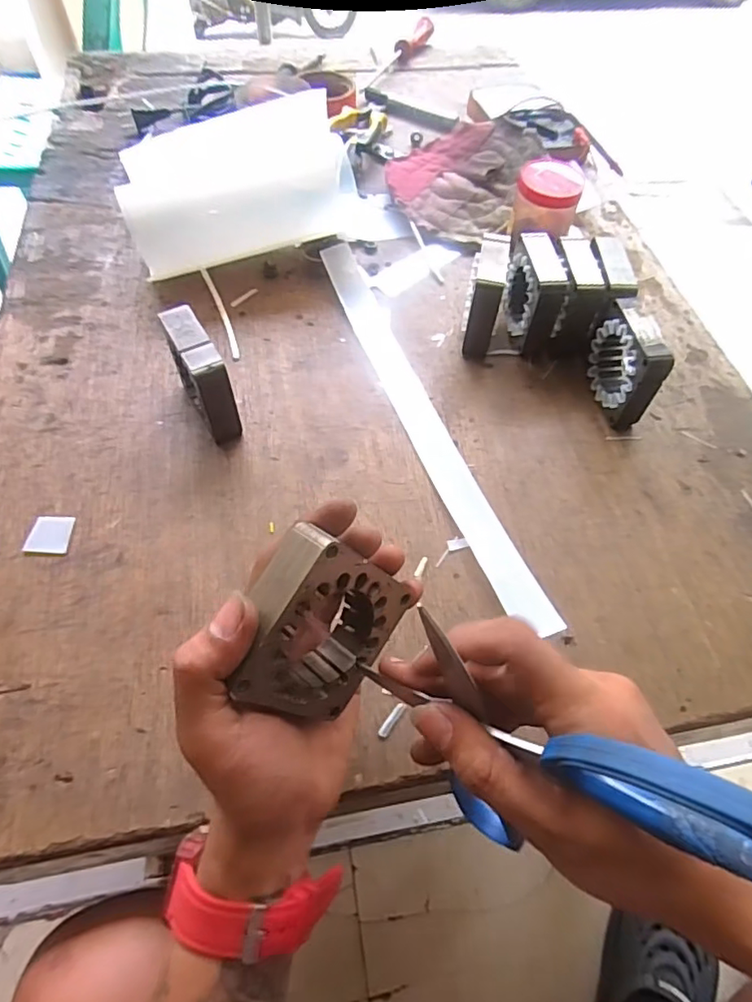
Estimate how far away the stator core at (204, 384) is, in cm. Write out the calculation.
Edge pixels: (177, 305), (230, 444)
Real size: about 11.0 cm
Size in pixels = sqrt((230 - 177)^2 + (444 - 305)^2) = 149 px
Focal length: about 560 px
Distance = focal length * real size / size in pixels = 560 * 11.0 / 149 = 41.3 cm
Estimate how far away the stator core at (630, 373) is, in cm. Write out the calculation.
Edge pixels: (625, 298), (625, 432)
Real size: about 10.6 cm
Size in pixels = 432 - 298 = 134 px
Distance = focal length * real size / size in pixels = 560 * 10.6 / 134 = 44.3 cm
